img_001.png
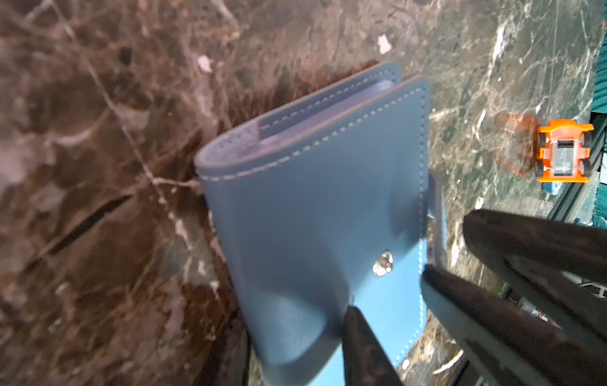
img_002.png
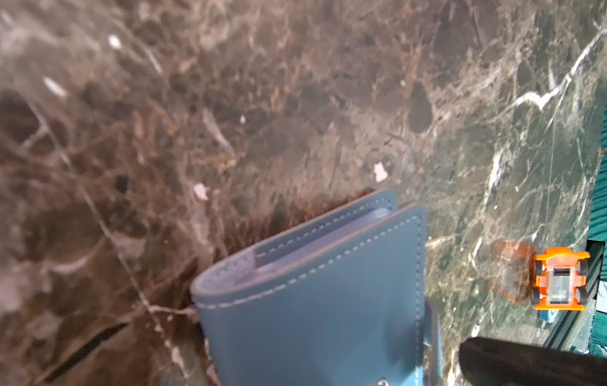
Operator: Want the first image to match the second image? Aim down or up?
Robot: up
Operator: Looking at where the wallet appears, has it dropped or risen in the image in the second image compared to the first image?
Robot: dropped
